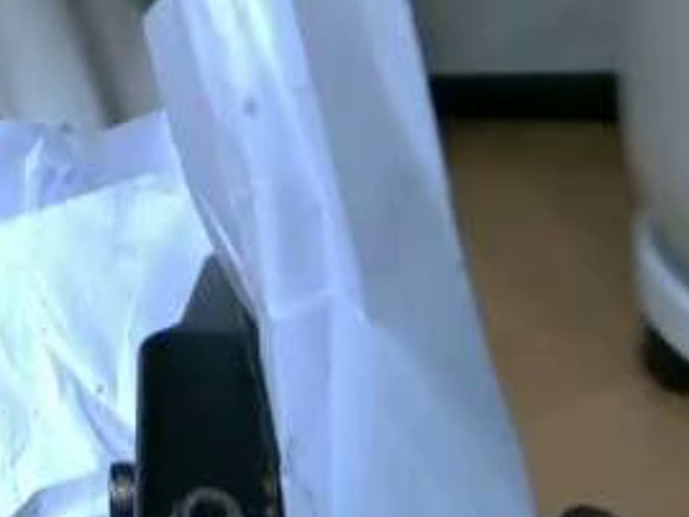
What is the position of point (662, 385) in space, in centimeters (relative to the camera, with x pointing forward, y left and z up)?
(95.9, -32.3, -10.1)

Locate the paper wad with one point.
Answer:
[93, 367]

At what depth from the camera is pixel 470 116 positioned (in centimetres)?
152.8

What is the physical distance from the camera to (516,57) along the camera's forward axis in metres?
1.459

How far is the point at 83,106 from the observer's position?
1401mm

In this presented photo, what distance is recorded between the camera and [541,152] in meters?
1.384

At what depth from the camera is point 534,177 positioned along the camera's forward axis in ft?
4.365

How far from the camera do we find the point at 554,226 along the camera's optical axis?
122.5 cm

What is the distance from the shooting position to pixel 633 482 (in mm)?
874

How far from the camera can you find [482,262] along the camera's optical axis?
1.199 metres
